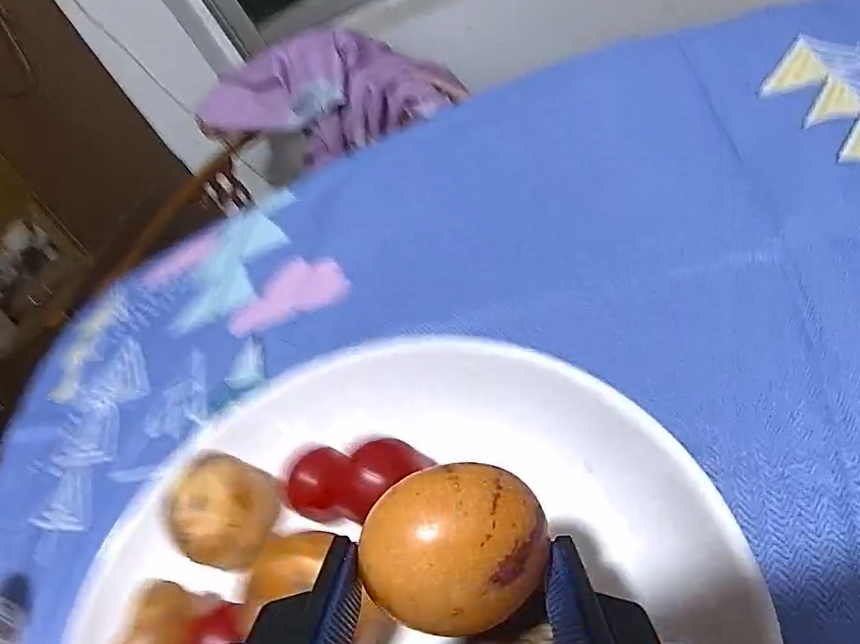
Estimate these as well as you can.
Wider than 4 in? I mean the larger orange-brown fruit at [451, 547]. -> no
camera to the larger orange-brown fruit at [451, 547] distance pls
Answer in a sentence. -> The distance between the lens and the larger orange-brown fruit at [451, 547] is 4.2 in.
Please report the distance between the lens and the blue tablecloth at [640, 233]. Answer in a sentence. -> The blue tablecloth at [640, 233] appears at a camera distance of 9.4 in.
